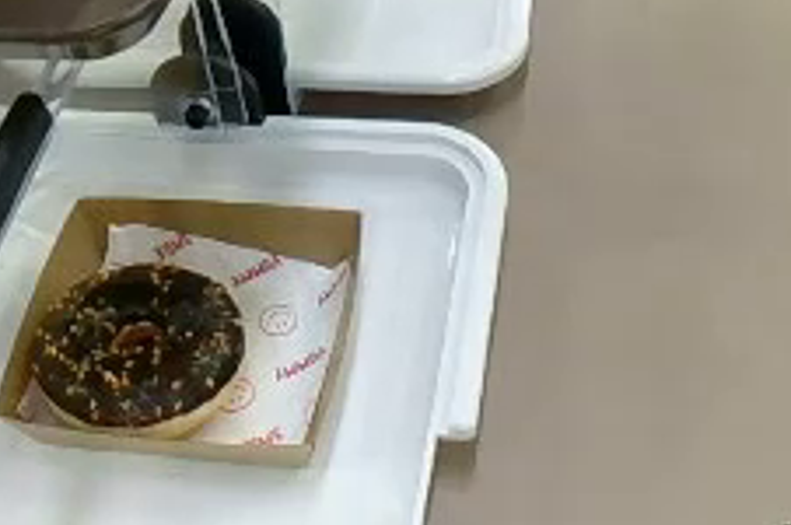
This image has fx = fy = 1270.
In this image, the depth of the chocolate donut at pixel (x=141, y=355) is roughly 21 inches.
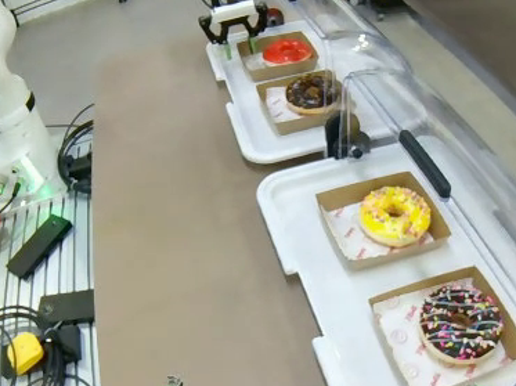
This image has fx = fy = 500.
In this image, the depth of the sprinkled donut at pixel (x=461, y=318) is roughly 21 inches.
